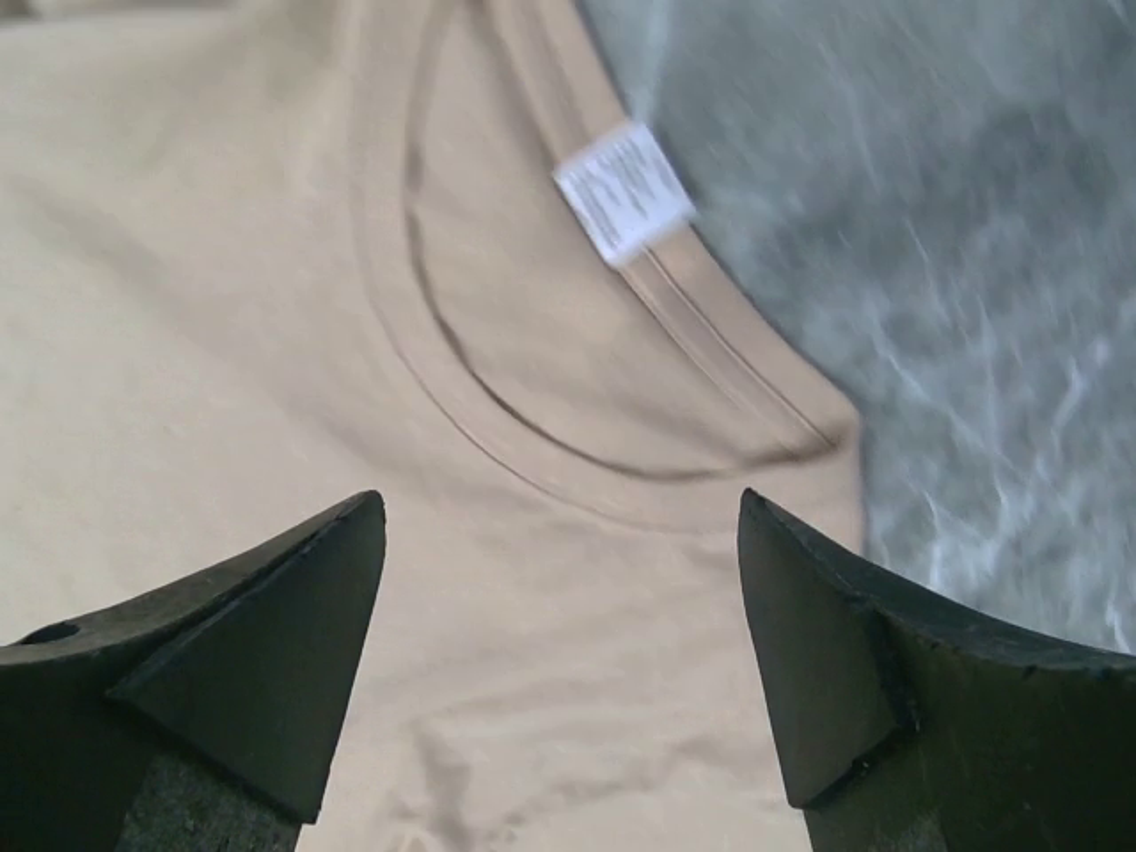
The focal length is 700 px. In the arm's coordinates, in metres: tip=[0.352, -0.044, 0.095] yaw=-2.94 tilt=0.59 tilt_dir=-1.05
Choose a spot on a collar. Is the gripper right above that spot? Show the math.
Collar: at (517, 453)
Spot straight below the gripper: (621, 399)
Error right in the image ~ -0.035 m
Error up in the image ~ -0.021 m
Image right, in the arm's axes = (cos(yaw), sin(yaw)) = (cos(-2.94), sin(-2.94)) = (-0.980, -0.200)
Image up, in the arm's axes = (-sin(yaw), cos(yaw)) = (0.200, -0.980)
Move = error right * image right + error up * image up = -0.035 * (-0.980, -0.200) + (-0.021) * (0.200, -0.980) = (0.030, 0.028) m
New position = tip + move = (0.352, -0.044) + (0.030, 0.028) = (0.382, -0.016) m
Length of the move = sqrt(0.030**2 + 0.028**2) = 0.041 m
Lined up (within 0.02 m)? 0.041 >= 0.02, so no
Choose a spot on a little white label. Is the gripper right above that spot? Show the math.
Little white label: at (622, 194)
Spot straight below the gripper: (621, 399)
Error right in the image ~ 0.000 m
Error up in the image ~ 0.063 m
Image right, in the arm's axes = (cos(yaw), sin(yaw)) = (cos(-2.94), sin(-2.94)) = (-0.980, -0.200)
Image up, in the arm's axes = (-sin(yaw), cos(yaw)) = (0.200, -0.980)
Move = error right * image right + error up * image up = 0.000 * (-0.980, -0.200) + 0.063 * (0.200, -0.980) = (0.013, -0.062) m
New position = tip + move = (0.352, -0.044) + (0.013, -0.062) = (0.365, -0.106) m
Length of the move = sqrt(0.013**2 + (-0.062)**2) = 0.063 m
Lined up (within 0.02 m)? 0.063 >= 0.02, so no
